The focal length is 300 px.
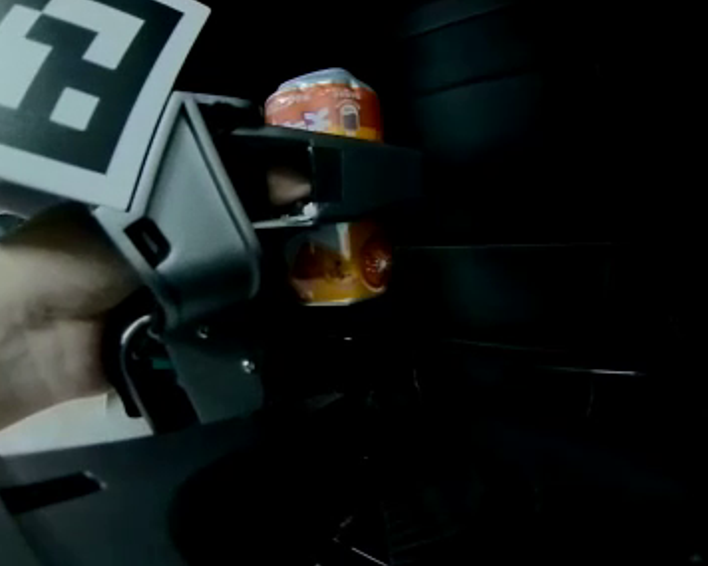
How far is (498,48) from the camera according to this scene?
248 mm

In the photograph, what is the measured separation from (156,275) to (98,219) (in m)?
0.022

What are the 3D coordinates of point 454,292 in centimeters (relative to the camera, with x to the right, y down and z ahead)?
(13.4, 1.5, 38.9)

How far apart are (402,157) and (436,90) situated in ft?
0.854

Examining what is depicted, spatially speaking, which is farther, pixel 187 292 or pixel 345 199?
pixel 345 199

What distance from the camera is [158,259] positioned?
7.8cm

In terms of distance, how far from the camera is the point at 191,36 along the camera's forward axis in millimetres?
73

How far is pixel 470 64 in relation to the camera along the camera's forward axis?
27.4 cm

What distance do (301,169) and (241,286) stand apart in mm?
49

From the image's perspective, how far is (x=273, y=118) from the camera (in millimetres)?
138

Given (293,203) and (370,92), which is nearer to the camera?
(293,203)

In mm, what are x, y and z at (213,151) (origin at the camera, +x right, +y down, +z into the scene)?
(-44, -40, 84)

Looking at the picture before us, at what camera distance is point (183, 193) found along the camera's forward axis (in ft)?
0.265

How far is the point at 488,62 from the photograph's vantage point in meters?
0.262

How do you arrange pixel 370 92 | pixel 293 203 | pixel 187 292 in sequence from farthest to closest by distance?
pixel 370 92 → pixel 293 203 → pixel 187 292

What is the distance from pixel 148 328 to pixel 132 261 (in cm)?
4.2

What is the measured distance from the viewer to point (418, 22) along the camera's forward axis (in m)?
0.283

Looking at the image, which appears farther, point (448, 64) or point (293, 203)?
point (448, 64)

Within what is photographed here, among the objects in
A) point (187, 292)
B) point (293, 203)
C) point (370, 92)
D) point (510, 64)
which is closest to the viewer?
point (187, 292)

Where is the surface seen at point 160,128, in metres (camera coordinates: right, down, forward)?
(-0.057, -0.043, 0.072)

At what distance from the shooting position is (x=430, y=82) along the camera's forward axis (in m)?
0.309

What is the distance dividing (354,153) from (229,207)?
0.056 meters
